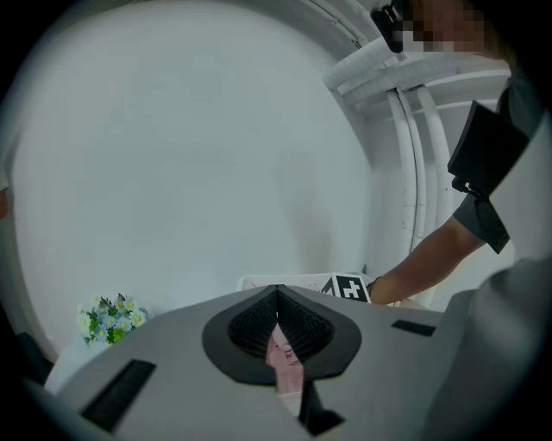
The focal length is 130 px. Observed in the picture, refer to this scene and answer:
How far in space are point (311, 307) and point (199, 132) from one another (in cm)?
44.7

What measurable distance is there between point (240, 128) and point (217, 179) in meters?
0.183

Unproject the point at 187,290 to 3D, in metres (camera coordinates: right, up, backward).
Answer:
(-0.257, -0.198, -0.303)

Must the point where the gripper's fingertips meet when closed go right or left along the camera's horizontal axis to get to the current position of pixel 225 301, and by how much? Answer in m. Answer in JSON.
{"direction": "left", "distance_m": 0.043}

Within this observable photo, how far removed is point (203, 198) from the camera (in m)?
0.318

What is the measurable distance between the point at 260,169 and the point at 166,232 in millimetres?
325

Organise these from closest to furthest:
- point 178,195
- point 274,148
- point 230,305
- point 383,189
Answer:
point 230,305 → point 178,195 → point 274,148 → point 383,189

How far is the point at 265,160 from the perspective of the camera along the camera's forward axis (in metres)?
0.401

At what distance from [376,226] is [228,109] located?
1.093 metres

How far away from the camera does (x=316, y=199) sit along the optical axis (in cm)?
52.9

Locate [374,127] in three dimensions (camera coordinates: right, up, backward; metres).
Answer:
(0.781, 0.756, -0.764)

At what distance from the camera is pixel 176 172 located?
27.7 centimetres

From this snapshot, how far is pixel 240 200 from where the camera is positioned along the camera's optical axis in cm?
37.0

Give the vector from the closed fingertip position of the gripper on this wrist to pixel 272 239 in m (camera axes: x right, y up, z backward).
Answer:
(-0.026, -0.008, -0.323)

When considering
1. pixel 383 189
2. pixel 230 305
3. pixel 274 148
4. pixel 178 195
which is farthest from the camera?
pixel 383 189

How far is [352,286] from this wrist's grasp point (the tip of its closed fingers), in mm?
163

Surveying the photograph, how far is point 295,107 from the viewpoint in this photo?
0.450 metres

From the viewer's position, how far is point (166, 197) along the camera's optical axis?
0.271 meters

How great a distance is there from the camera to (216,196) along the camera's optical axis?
33.6 cm

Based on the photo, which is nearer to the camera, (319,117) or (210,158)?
(210,158)

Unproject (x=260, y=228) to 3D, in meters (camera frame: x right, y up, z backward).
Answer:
(-0.053, -0.023, -0.409)

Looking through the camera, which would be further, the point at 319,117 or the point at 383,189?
the point at 383,189

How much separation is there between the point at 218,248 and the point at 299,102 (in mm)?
676

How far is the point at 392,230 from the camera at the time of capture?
73.7 centimetres

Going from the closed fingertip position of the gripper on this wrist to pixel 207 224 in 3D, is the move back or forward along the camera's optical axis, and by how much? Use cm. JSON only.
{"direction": "forward", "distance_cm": 21.9}

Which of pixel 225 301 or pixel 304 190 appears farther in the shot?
pixel 304 190

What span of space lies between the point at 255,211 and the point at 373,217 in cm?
90.3
